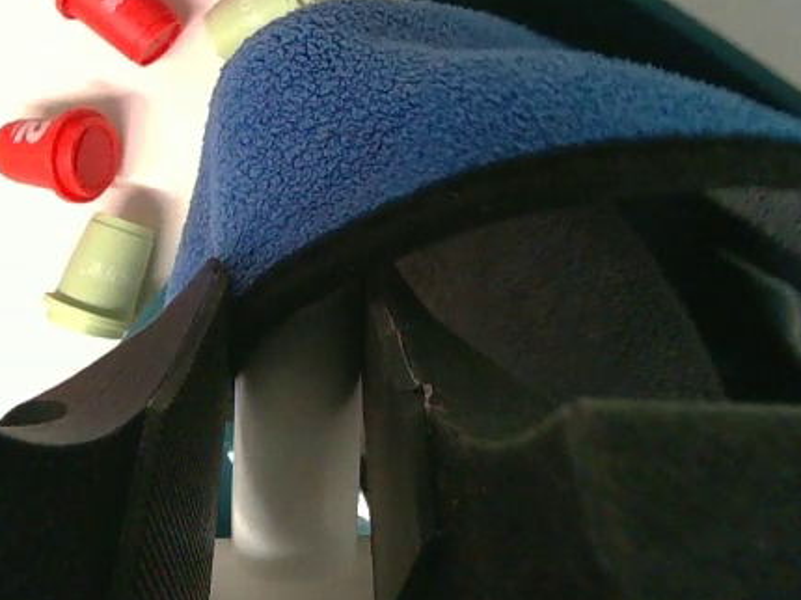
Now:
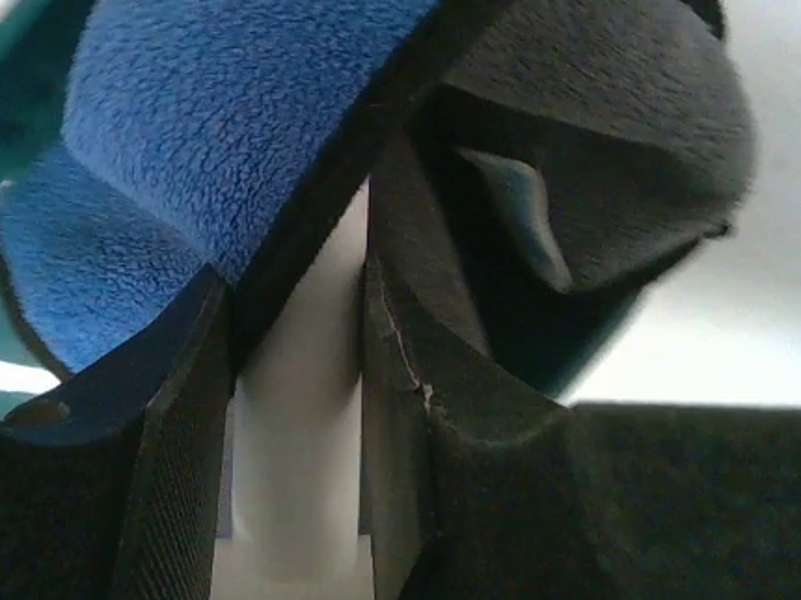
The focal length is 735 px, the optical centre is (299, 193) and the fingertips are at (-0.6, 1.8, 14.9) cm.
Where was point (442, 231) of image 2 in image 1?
[676, 312]
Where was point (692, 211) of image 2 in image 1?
out of view
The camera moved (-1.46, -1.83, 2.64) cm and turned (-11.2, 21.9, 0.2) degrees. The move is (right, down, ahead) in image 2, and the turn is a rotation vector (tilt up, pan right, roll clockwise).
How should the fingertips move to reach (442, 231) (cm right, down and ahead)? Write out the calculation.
Match in image 1: (676, 312)
Lens distortion: small
With the camera's turn undone = (676, 312) rotated by (11.2, -21.9, -0.2) degrees = (364, 160)
Shift in x = 364 - 442 = -78 px
Pixels from centre = 364 - 299 = 65 px
Depth = (focal length · move right - pixels from centre · move ahead) / shift = (735 · (-1.46) - 65 · 2.64) / (-78) = (-1073.1 - 171.6) / (-78) = -1244.7 / (-78) = 16.0 cm
Right of the camera = (x - centre x) · depth / focal length = (442 - 299) · 16.0 / 735 = 3.1 cm
Down from the camera = (y - centre y) · depth / focal length = (231 - 193) · 16.0 / 735 = 0.8 cm
Offset = (right, down, depth) - fingertips = (3.1, 0.8, 16.0) - (-0.6, 1.8, 14.9) = (3.7, -1.0, 1.1) cm
Between the fingers? maybe
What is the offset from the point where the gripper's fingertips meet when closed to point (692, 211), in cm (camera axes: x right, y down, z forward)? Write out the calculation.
Match in image 1: out of view, so can't triangulate
Depth ≈ 15.9 cm
Right of the camera = (x - centre x) · depth / focal length = (692 - 299) · 15.9 / 735 = 8.5 cm
Down from the camera = (y - centre y) · depth / focal length = (211 - 193) · 15.9 / 735 = 0.4 cm
Offset = (right, down, depth) - fingertips = (8.5, 0.4, 15.9) - (-0.6, 1.8, 14.9) = (9.1, -1.4, 1.0) cm
Between the fingers? no
